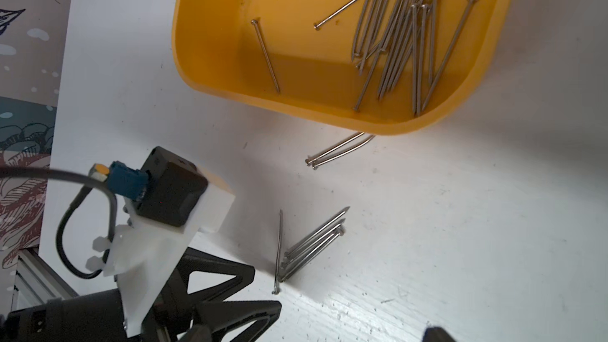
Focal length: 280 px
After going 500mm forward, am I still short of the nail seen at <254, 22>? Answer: no
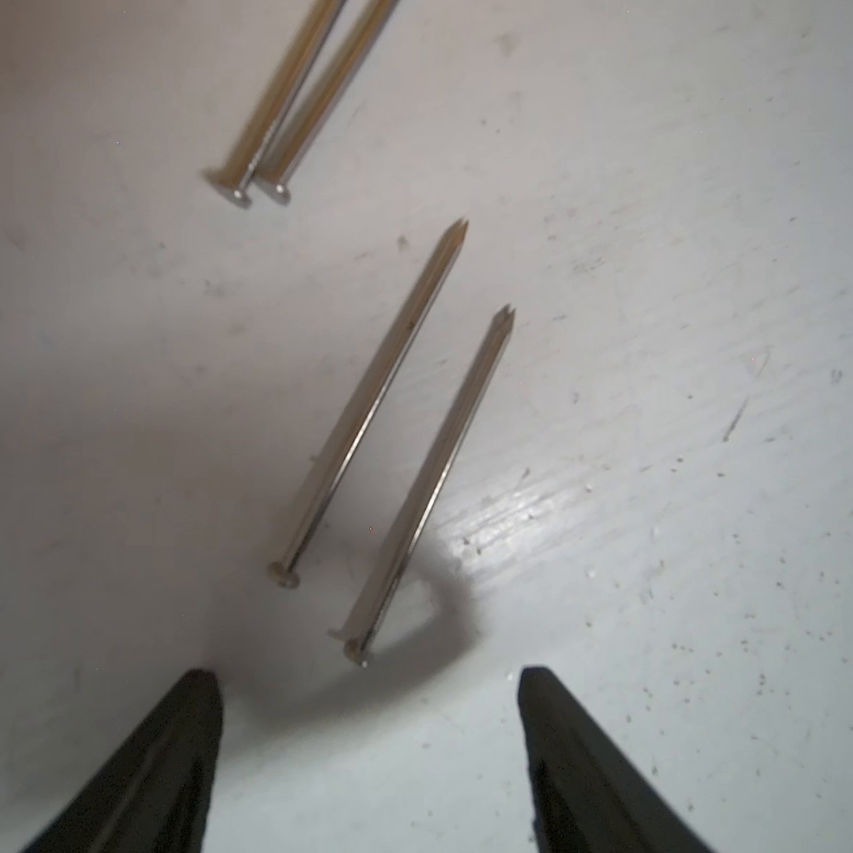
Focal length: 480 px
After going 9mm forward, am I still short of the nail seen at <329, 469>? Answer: yes
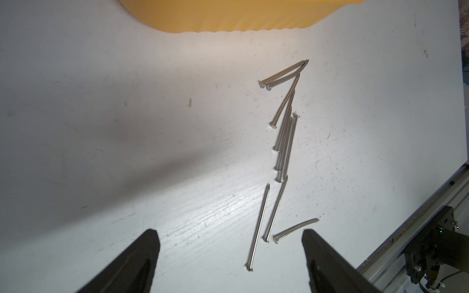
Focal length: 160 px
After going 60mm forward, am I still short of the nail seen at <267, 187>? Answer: yes
